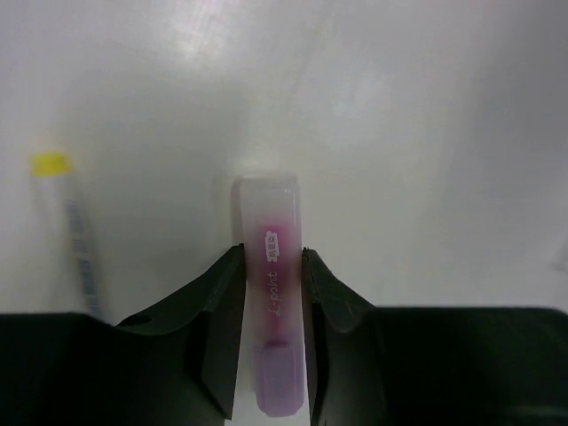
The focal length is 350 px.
Distance from camera to the spot at (540, 241) minus distance to the spot at (469, 58): what is it?
=> About 5.8 cm
What's the straight distance from the yellow-capped pen seen at (75, 231) over to the marker seen at (271, 275)?
=> About 7.8 cm
how far between the spot at (38, 188) and the spot at (516, 230)
=> About 25.3 cm
whether the yellow-capped pen seen at (75, 231) is farther from the viewer than the spot at (463, 350)
(yes/no)
=> Yes
Report the depth value at the marker seen at (271, 275).
=> About 14.2 cm
Please report how much more distance separates the camera from the spot at (516, 230) than from the spot at (38, 188).
=> About 9.3 cm
how far apart the spot at (463, 350) and the spot at (264, 44)
=> About 13.5 cm
